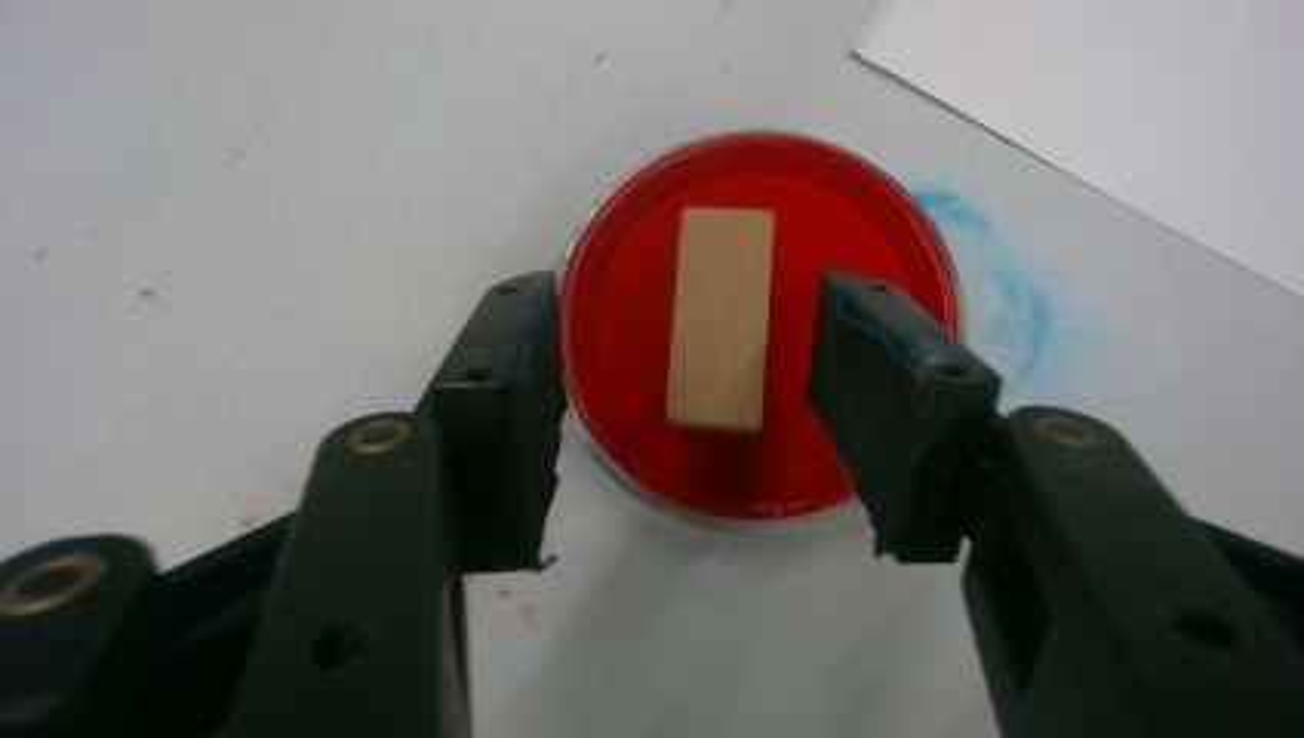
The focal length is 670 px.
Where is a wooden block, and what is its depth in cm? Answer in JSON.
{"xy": [721, 318], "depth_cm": 10.4}
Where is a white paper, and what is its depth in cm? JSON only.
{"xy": [1124, 109], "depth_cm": 14.1}
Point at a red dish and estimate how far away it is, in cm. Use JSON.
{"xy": [616, 309], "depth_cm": 13.1}
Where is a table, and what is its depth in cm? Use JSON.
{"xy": [232, 139], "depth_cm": 16.3}
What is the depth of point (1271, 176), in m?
0.136
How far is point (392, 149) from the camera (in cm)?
15.8
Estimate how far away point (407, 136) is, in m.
0.158
